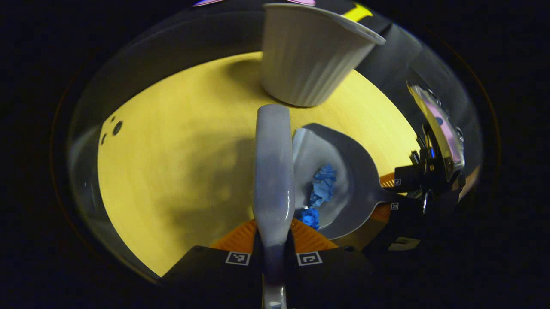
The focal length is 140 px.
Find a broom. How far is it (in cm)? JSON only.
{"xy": [273, 171], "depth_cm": 11.3}
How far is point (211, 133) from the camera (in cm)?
21.6
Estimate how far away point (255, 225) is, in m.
0.122
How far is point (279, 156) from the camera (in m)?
0.119
